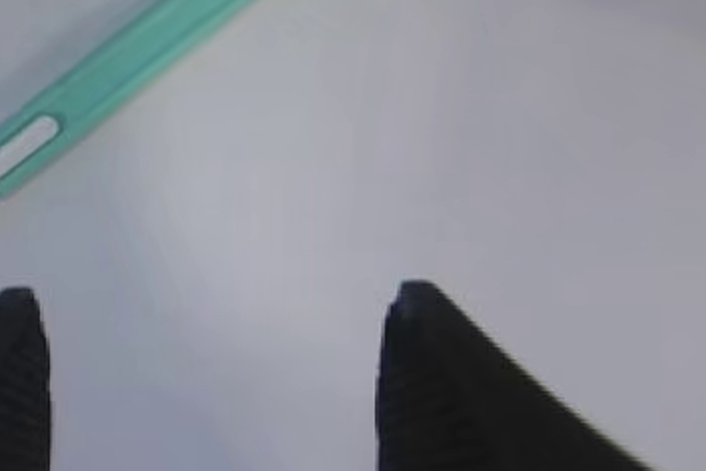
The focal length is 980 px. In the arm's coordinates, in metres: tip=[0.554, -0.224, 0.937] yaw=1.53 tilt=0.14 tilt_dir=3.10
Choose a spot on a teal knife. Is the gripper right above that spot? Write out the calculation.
Teal knife: at (152, 34)
Going straight down, the gripper lands at: (197, 50)
Error right in the image: about -0.011 m
Error up in the image: about 0.006 m
Image right, in the arm's axes = (cos(yaw), sin(yaw)) = (cos(1.53), sin(1.53)) = (0.041, 0.999)
Image up, in the arm's axes = (-sin(yaw), cos(yaw)) = (-0.999, 0.041)
Move = error right * image right + error up * image up = -0.011 * (0.041, 0.999) + 0.006 * (-0.999, 0.041) = (-0.006, -0.011) m
New position = tip + move = (0.554, -0.224) + (-0.006, -0.011) = (0.548, -0.235) m
Length of the move = sqrt((-0.006)^2 + (-0.011)^2) = 0.013 m
Lined up (within 0.02 m)? 0.013 < 0.02, so yes
